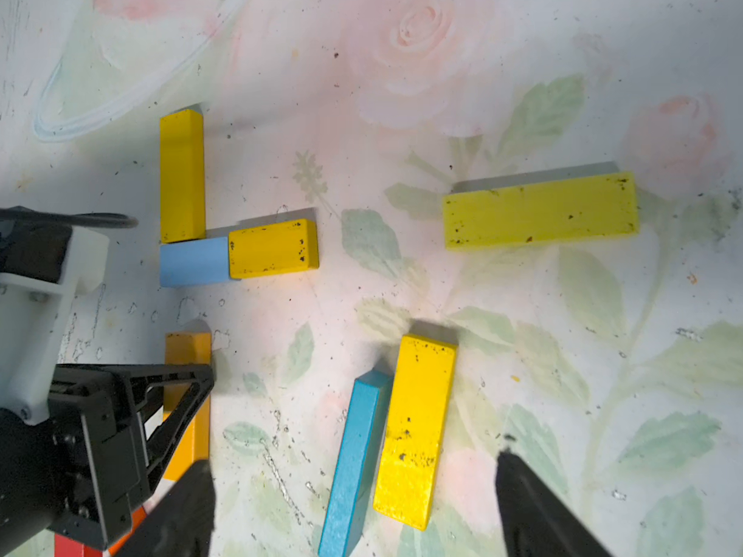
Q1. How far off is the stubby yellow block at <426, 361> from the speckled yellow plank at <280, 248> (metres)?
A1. 0.108 m

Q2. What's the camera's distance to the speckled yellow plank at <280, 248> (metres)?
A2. 0.260 m

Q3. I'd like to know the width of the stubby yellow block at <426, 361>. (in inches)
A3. 1.2 in

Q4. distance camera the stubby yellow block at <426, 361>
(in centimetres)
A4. 22.1 cm

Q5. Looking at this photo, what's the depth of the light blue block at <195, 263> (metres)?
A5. 0.284 m

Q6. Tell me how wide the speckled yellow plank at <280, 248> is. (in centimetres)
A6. 3.0 cm

